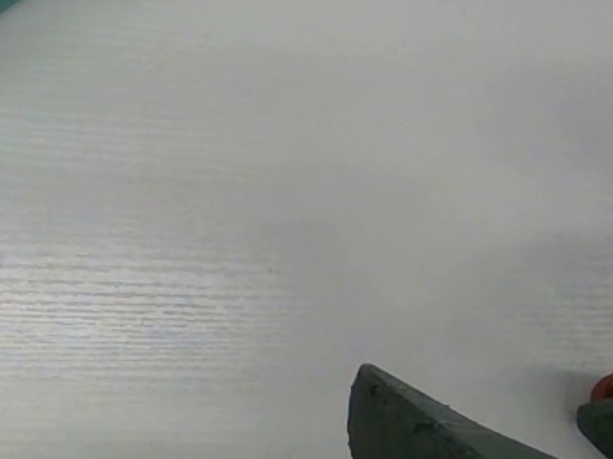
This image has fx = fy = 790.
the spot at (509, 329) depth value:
35 cm
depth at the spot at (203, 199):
33 cm
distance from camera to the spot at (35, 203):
31 cm
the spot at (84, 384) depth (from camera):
30 cm
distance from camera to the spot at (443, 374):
34 cm
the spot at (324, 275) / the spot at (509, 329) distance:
8 cm
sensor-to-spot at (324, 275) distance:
34 cm
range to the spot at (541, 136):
37 cm
